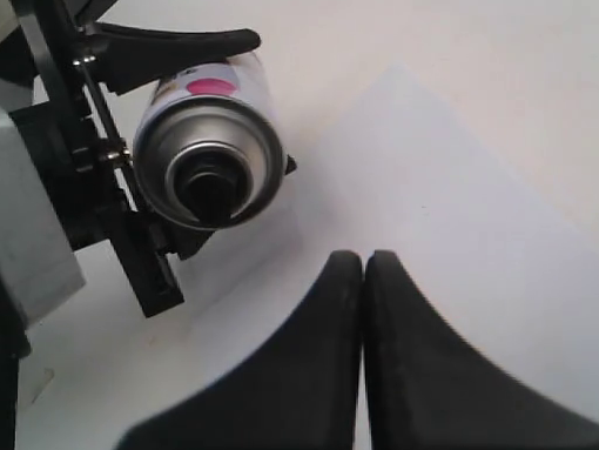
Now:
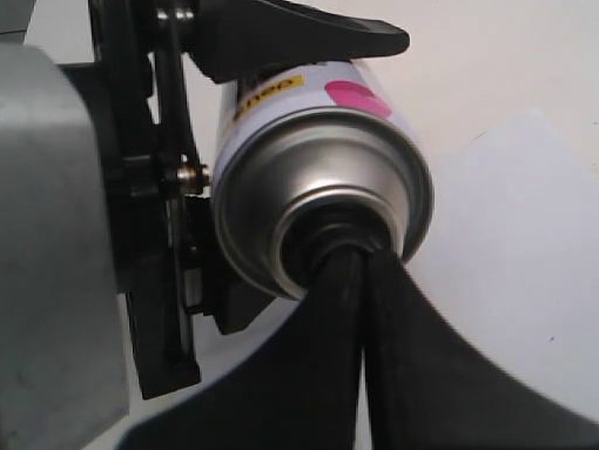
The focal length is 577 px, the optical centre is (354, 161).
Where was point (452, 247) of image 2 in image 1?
[347, 175]
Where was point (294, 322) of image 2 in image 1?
on the gripper
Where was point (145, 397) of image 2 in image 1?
[147, 316]
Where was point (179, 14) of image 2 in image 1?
[85, 59]
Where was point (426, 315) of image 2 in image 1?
on the gripper
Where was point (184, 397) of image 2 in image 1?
[189, 333]
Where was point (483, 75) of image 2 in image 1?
[357, 51]
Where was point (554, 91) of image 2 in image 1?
[403, 47]
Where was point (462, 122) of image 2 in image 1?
[346, 89]
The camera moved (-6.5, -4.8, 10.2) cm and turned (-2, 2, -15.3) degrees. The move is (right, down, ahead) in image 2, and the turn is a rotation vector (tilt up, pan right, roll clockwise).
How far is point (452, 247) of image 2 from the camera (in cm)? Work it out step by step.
Match in image 1: (347, 175)
Lens distortion: small
With the camera's turn undone = (347, 175) rotated by (2, -2, 15.3) degrees = (326, 150)
Parallax in x = 326 - 452 = -126 px
Pixels from centre = 326 - 354 = -28 px
Depth = (focal length * move right - pixels from centre * move ahead) / parallax = (577 * (-6.5) - (-28) * 10.2) / (-126) = (-3750.5 - (-285.6)) / (-126) = -3464.9 / (-126) = 27.5 cm
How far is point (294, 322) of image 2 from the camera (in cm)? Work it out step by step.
Match in image 1: it moves with the camera, so can't triangulate
Depth by eye: about 8.7 cm
